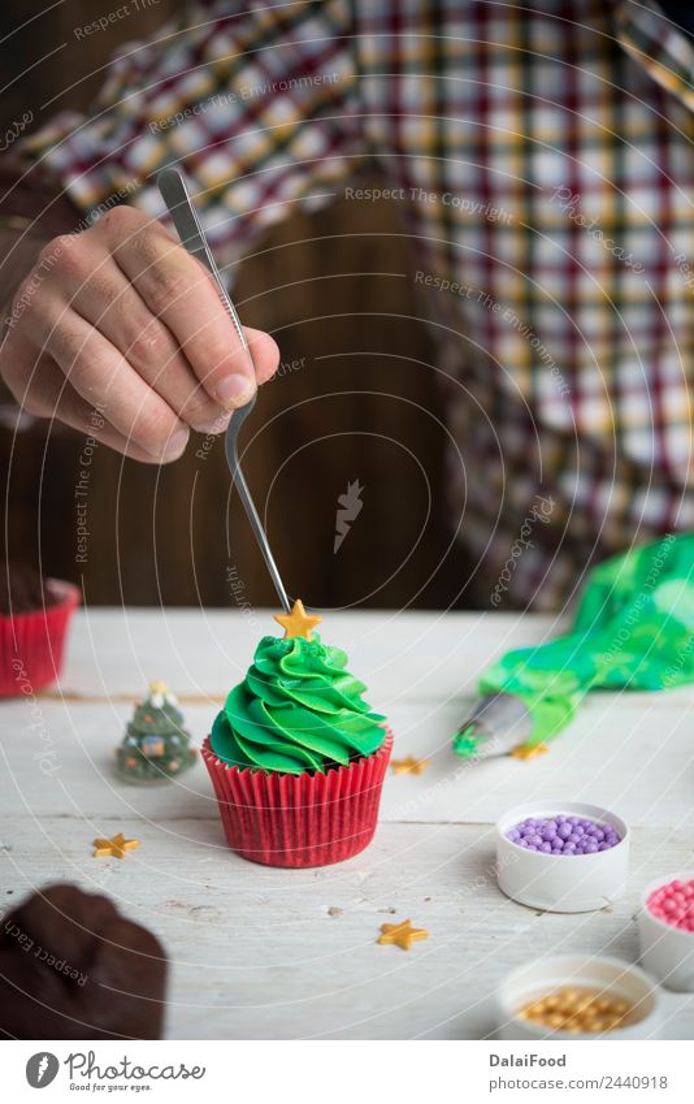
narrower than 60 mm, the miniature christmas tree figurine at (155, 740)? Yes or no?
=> Yes
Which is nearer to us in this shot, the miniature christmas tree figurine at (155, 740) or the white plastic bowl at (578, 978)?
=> white plastic bowl
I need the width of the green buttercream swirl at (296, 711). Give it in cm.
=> 5.5
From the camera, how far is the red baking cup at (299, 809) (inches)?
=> 26.0
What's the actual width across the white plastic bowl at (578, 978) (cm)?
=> 5.1
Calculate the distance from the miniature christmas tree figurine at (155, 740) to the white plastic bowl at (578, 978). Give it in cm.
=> 22.0
